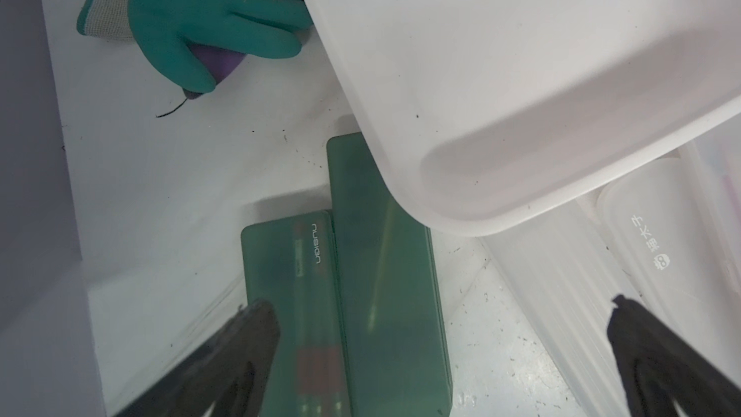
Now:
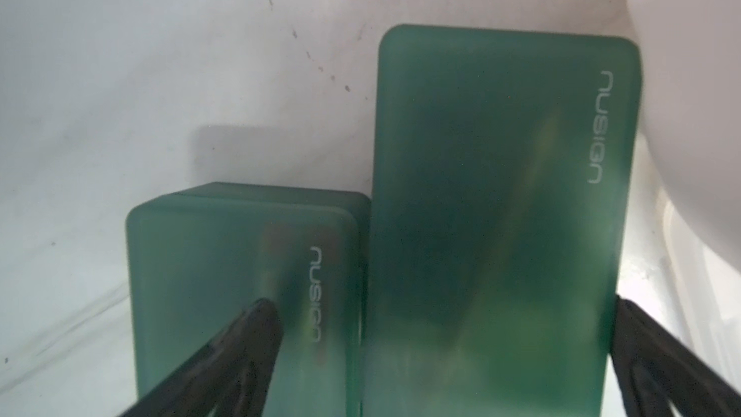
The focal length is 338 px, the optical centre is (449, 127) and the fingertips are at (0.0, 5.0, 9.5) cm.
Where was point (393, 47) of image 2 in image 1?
[330, 145]
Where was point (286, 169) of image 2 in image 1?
[299, 207]
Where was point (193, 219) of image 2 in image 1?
[267, 227]
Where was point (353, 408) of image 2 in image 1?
[338, 293]
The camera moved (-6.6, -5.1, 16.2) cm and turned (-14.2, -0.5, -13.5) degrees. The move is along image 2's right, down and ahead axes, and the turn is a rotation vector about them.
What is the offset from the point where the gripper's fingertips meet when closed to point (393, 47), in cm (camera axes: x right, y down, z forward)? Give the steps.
In image 1: (330, 145)
Lens distortion: small
With the camera's turn undone = (330, 145) rotated by (14.2, 0.5, 13.5) degrees = (339, 32)
Disparity in x = 339 - 393 = -54 px
Pixels from centre = 339 - 449 = -110 px
Depth = (focal length * move right - pixels from centre * move ahead) / disparity = (338 * (-6.6) - (-110) * 16.2) / (-54) = (-2230.8 - (-1782)) / (-54) = -448.8 / (-54) = 8.3 cm
Right of the camera ≈ -1.4 cm
Down from the camera ≈ -1.8 cm
Offset = (right, down, depth) - fingertips = (-1.4, -1.8, 8.3) - (0.0, 5.0, 9.5) = (-1.4, -6.8, -1.2) cm
Between the fingers? no
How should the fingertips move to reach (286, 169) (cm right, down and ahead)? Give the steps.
In image 1: (299, 207)
Lens distortion: small
With the camera's turn undone = (299, 207) rotated by (14.2, 0.5, 13.5) degrees = (300, 86)
Disparity in y = 86 - 169 = -83 px
Pixels from centre = 86 - 127 = -41 px
Depth = (focal length * move down - pixels from centre * move ahead) / disparity = (338 * (-5.1) - (-41) * 16.2) / (-83) = (-1723.8 - (-664.2)) / (-83) = -1059.6 / (-83) = 12.8 cm
Right of the camera = (x - centre x) * depth / focal length = (286 - 449) * 12.8 / 338 = -6.2 cm
Down from the camera = (y - centre y) * depth / focal length = (169 - 127) * 12.8 / 338 = 1.6 cm
Offset = (right, down, depth) - fingertips = (-6.2, 1.6, 12.8) - (0.0, 5.0, 9.5) = (-6.2, -3.4, 3.3) cm
Between the fingers? no
